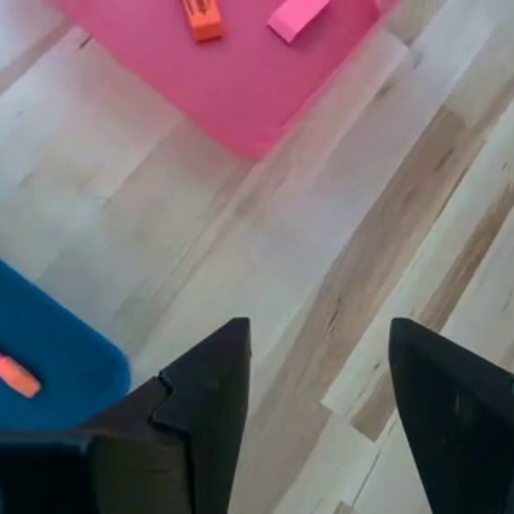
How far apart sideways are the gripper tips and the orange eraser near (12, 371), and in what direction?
157 mm left.
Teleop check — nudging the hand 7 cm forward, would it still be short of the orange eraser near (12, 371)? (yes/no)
Yes.
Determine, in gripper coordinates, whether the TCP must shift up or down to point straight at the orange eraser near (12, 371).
Down.
